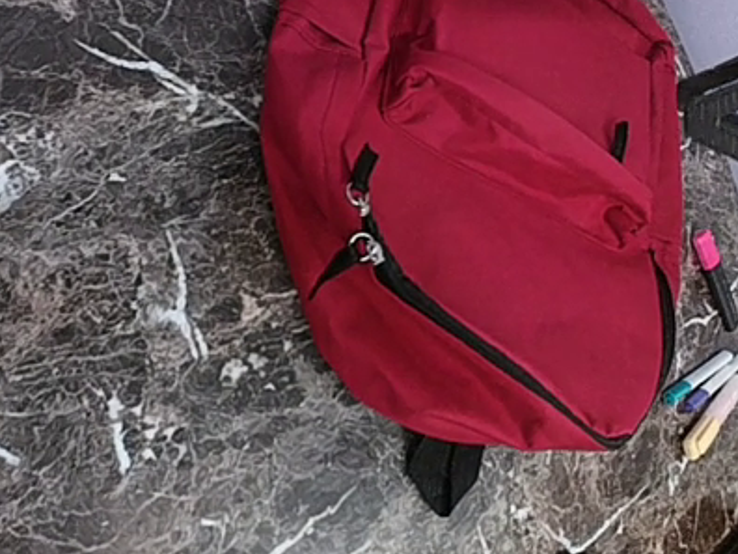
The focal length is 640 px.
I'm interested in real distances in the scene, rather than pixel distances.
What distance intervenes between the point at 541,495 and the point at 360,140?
0.27m

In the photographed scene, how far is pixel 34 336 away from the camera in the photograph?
0.29 meters

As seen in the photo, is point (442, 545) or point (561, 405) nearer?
point (561, 405)

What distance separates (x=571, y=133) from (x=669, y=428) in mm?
281

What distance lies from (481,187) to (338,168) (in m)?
0.14

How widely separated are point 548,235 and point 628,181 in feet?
0.24

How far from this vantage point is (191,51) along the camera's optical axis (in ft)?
1.16

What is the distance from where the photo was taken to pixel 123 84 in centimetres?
33.0

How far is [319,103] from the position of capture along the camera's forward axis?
33.5 cm

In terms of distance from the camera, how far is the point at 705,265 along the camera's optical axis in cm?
56.7

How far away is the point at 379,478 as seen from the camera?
0.37 meters

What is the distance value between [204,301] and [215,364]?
3.4cm

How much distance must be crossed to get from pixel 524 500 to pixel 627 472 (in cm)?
11.6

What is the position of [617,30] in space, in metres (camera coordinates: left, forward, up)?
(-0.220, 0.503, 0.212)

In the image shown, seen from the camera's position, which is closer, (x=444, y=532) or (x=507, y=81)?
(x=444, y=532)

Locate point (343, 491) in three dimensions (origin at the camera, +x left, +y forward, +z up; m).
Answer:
(0.013, 0.354, -0.123)

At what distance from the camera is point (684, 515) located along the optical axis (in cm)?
50.7

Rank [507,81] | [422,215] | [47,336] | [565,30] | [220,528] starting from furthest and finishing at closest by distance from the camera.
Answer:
[565,30], [507,81], [422,215], [220,528], [47,336]

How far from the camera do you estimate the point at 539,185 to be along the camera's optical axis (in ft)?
1.44

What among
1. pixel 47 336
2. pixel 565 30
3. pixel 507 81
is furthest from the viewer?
pixel 565 30

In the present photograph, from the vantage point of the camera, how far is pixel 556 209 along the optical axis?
45.2 centimetres

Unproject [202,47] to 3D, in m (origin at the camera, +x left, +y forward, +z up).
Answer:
(0.099, 0.358, 0.138)

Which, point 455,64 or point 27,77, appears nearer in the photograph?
point 27,77
